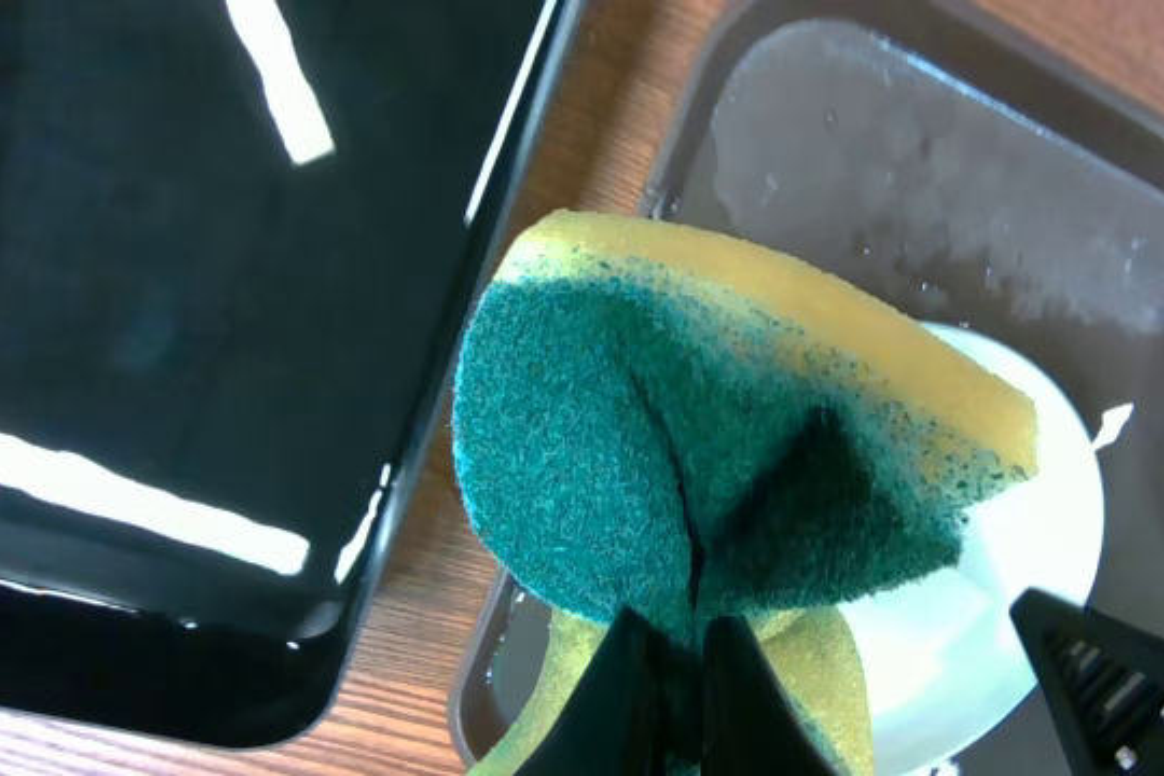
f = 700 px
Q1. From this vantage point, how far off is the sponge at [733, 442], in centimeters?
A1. 8.6 cm.

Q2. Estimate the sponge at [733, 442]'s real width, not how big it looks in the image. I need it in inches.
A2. 2.6 in.

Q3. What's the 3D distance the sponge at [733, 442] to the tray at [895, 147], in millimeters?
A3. 167 mm.

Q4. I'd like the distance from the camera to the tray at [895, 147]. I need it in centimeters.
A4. 21.9 cm.

